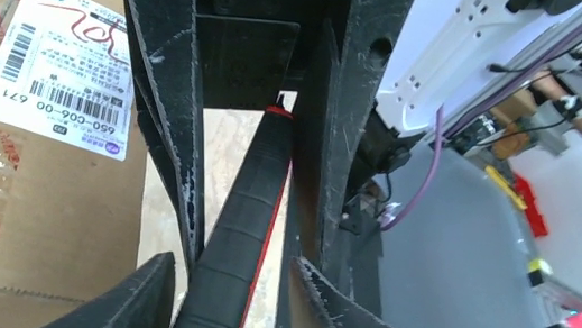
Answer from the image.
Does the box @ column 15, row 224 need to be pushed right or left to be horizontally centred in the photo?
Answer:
Right
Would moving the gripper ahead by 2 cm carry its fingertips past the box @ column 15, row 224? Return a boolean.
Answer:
False
